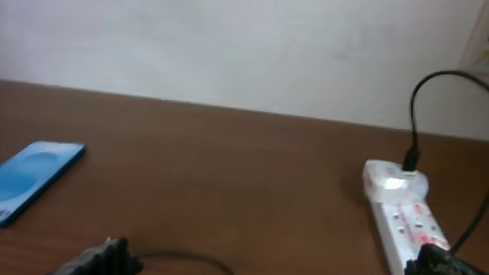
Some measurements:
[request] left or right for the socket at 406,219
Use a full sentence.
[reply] Measured against the claw, the socket at 406,219 lies right.
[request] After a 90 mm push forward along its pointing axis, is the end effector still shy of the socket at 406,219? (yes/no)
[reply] Yes
